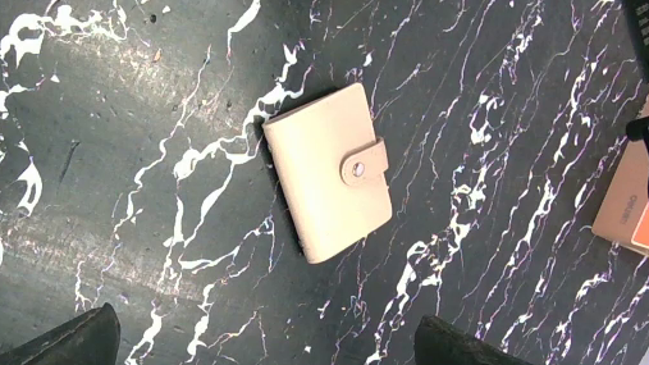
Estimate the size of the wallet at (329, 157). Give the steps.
Physical size: about 10.4 cm
Edges: (311, 101), (357, 240)
Size in the image = sqrt((357 - 311)^2 + (240 - 101)^2) = 146 px
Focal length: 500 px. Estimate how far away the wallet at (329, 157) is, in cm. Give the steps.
Distance from the camera = focal length * physical size / size in the image = 500 * 10.4 / 146 = 35.6 cm
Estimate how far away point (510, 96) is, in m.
0.422
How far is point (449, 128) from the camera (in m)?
0.400
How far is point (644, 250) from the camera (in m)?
0.533
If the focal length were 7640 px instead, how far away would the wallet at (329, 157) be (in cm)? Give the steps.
Distance from the camera = focal length * physical size / size in the image = 7640 * 10.4 / 146 = 544.2 cm
